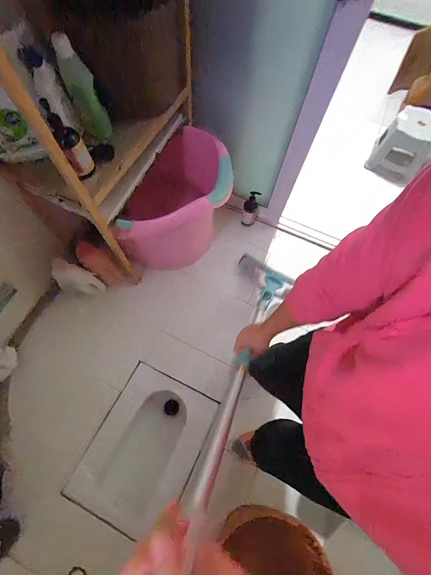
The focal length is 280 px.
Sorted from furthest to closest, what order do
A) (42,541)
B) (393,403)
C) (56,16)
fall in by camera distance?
(42,541)
(56,16)
(393,403)

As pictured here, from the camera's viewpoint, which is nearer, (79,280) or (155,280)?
(79,280)

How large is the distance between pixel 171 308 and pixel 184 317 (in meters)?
0.088

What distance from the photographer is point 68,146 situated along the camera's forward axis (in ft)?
2.251

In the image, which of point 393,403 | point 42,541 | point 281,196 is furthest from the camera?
point 281,196

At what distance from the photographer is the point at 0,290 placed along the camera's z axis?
3.347ft

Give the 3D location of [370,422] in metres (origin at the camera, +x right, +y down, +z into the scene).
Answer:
(0.133, 0.115, 0.236)

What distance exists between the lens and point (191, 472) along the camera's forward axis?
3.352ft

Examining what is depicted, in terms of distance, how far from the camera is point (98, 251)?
118.7 centimetres

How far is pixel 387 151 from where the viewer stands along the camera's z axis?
63.32 inches

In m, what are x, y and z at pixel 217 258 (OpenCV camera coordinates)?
(0.010, -0.157, 1.487)

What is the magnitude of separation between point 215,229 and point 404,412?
1.274m

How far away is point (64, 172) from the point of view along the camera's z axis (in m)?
0.647

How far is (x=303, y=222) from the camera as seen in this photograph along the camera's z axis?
1.465 meters

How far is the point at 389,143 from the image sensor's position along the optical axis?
5.042 feet

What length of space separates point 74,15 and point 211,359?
1149mm

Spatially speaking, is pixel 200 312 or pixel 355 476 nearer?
pixel 355 476

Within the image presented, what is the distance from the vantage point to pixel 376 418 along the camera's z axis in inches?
9.04

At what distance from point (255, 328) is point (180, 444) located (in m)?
0.770

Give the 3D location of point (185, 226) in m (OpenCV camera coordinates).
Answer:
(-0.146, -0.300, 1.364)

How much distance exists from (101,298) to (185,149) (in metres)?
0.806

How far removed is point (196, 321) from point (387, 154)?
1.480m

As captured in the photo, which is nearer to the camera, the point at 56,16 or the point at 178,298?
the point at 56,16
